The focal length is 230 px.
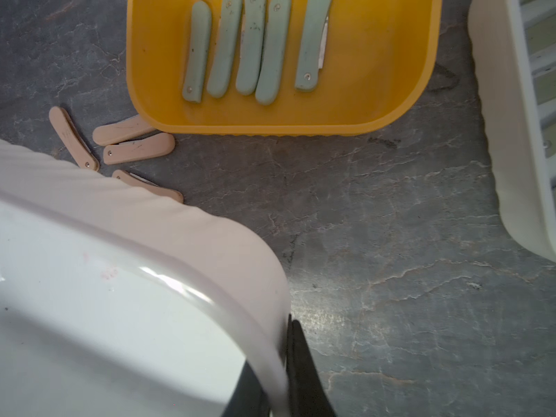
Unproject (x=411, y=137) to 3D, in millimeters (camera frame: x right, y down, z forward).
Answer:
(121, -60, 213)

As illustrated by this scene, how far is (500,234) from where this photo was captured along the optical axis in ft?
0.673

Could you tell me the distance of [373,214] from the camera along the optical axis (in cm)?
22.5

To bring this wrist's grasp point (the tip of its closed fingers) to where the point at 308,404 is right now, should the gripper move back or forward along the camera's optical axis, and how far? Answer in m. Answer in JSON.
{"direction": "back", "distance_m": 0.037}

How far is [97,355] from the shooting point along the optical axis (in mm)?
156

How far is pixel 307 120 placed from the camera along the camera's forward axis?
0.230 meters

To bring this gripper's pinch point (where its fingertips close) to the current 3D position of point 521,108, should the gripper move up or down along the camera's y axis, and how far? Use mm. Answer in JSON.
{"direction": "up", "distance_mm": 106}

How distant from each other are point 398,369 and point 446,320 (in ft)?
0.204

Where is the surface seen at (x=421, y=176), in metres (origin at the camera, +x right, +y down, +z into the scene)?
(0.129, -0.027, 0.214)

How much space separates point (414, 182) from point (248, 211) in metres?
0.162

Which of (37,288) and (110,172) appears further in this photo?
(110,172)

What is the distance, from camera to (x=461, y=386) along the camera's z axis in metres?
0.219

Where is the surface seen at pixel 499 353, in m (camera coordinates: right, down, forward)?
(0.194, 0.119, 0.211)

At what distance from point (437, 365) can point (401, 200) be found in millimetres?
147

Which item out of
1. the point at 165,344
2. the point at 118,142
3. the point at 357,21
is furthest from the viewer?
the point at 118,142

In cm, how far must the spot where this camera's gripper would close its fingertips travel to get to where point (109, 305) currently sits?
11.7

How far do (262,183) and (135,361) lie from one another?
0.554 ft

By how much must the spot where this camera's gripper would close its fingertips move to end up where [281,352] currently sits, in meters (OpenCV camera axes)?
(0.003, -0.006, -0.020)

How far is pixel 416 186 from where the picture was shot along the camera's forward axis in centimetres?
21.5

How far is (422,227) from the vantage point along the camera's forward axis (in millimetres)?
217

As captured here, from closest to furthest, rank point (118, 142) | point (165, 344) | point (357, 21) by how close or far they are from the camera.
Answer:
point (165, 344) < point (357, 21) < point (118, 142)

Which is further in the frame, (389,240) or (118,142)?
(118,142)

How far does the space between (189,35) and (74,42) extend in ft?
0.555

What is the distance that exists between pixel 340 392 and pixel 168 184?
0.279 metres

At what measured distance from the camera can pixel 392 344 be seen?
229mm

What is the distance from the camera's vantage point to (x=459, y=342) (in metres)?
0.217

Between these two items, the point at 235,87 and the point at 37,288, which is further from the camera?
the point at 235,87
